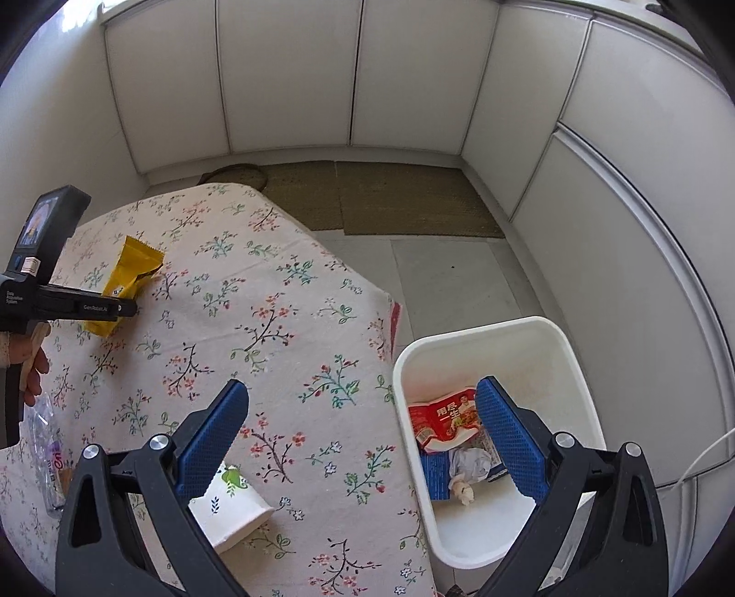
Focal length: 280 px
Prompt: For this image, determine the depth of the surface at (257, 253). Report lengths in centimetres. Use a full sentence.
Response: From the lens, the surface at (257, 253) is about 30.7cm away.

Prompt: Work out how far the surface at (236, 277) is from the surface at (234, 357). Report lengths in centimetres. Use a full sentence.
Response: The Euclidean distance from the surface at (236, 277) to the surface at (234, 357) measures 9.2cm.

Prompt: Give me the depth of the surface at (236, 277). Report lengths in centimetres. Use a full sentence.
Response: The picture puts the surface at (236, 277) at a depth of 28.0cm.

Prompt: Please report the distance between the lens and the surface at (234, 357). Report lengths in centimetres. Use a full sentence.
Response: The distance between the lens and the surface at (234, 357) is 23.3cm.

